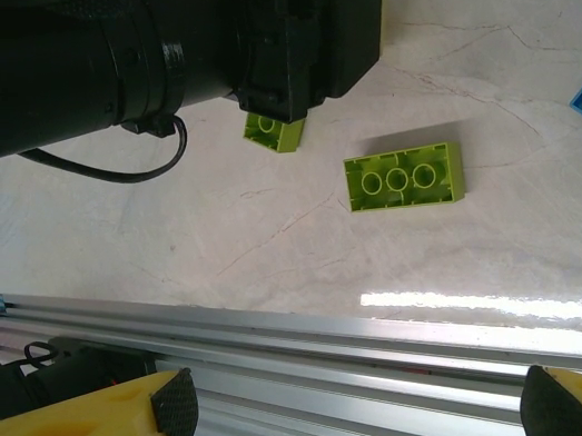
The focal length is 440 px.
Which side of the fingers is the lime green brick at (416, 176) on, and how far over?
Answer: 3.3 centimeters right
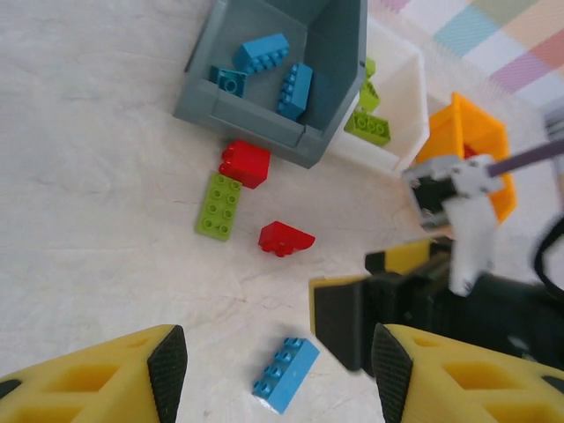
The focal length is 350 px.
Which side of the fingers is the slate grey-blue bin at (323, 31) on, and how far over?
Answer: 6.0 centimeters right
